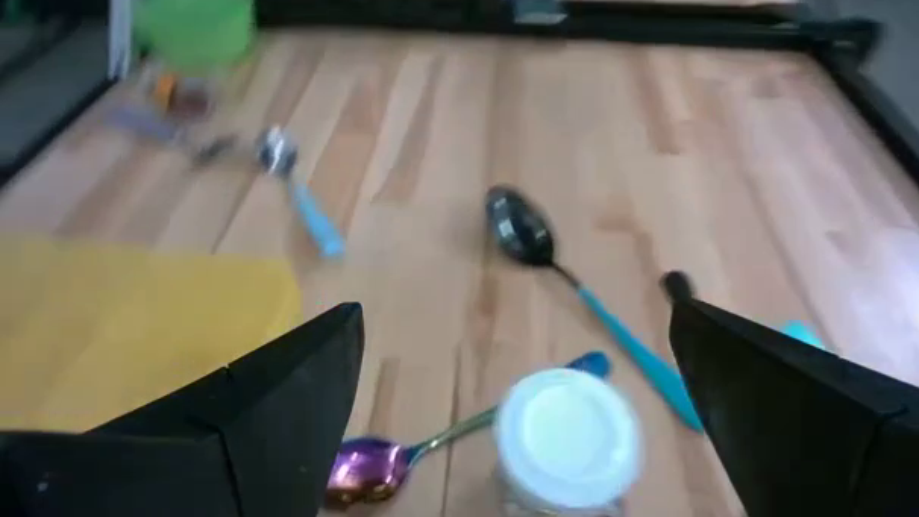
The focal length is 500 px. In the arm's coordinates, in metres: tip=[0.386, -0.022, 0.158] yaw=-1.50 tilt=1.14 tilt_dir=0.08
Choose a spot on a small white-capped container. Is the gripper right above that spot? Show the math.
Small white-capped container: pixel (567, 426)
Spot straight below the gripper: (521, 441)
Gap right in the picture ≈ 0.015 m
Gap up in the picture ≈ 0.004 m
Picture right, in the arm's axes = (cos(yaw), sin(yaw)) = (cos(-1.50), sin(-1.50)) = (0.071, -0.997)
Picture up, in the arm's axes = (-sin(yaw), cos(yaw)) = (0.997, 0.071)
Move = gap right × picture right + gap up × picture up = 0.015 × (0.071, -0.997) + 0.004 × (0.997, 0.071) = (0.005, -0.015) m
New position = tip + move = (0.386, -0.022) + (0.005, -0.015) = (0.391, -0.037) m
Length of the move = √(0.005² + (-0.015)²) = 0.016 m
Lined up (within 0.02 m)? 0.016 < 0.02, so yes
